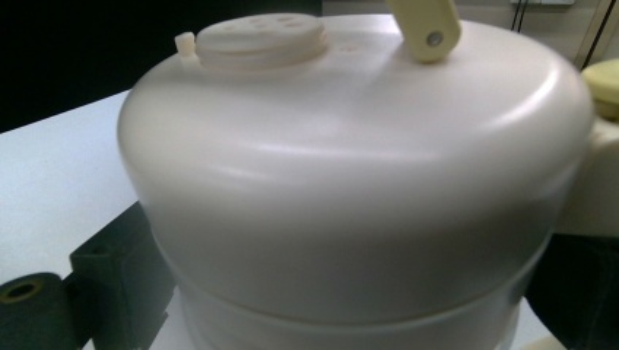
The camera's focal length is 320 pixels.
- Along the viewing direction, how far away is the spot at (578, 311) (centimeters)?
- 6.4 centimeters.
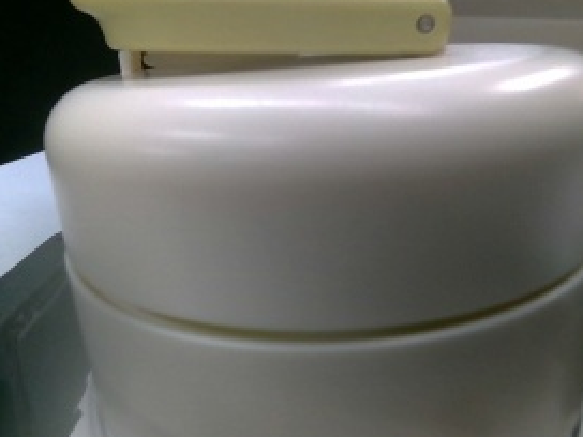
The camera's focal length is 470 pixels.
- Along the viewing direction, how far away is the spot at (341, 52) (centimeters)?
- 5.5 centimeters.
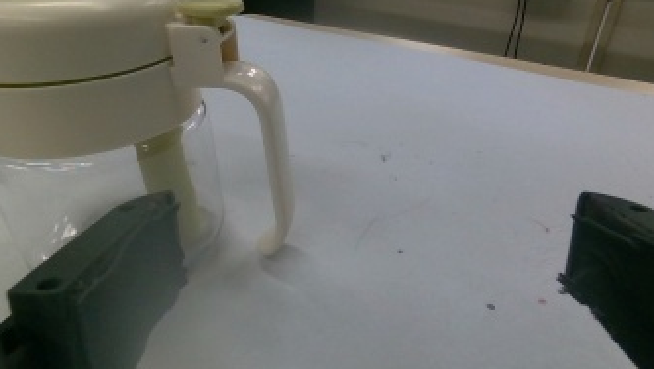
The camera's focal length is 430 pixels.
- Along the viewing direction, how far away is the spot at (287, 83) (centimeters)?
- 38.0 centimeters.
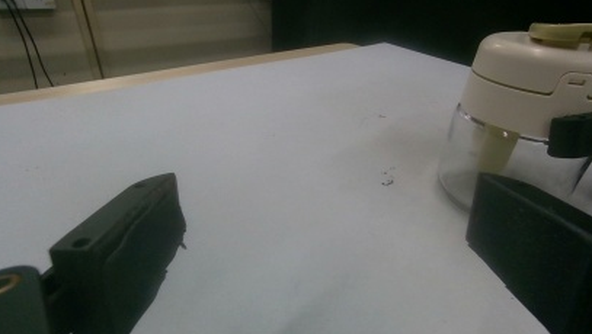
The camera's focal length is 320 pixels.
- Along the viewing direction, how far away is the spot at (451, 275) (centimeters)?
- 19.0 centimeters.
